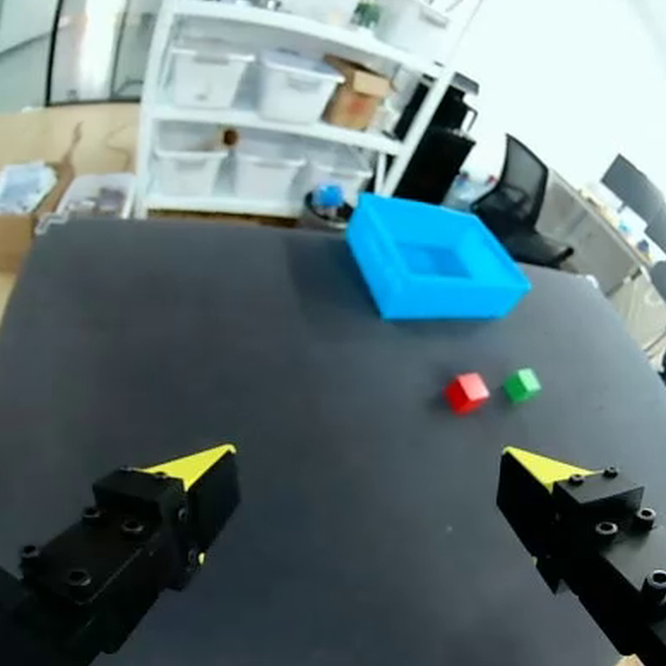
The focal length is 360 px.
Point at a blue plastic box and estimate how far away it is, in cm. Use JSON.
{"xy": [430, 261], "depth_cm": 55.3}
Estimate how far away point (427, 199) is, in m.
1.935
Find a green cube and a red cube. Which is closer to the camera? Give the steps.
Green cube: pixel (521, 387), depth ≈ 40.6 cm
Red cube: pixel (464, 392), depth ≈ 35.7 cm
Depths: 35.7 < 40.6
Closer to the camera: red cube
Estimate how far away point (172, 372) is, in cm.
26.6
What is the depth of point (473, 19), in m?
1.039
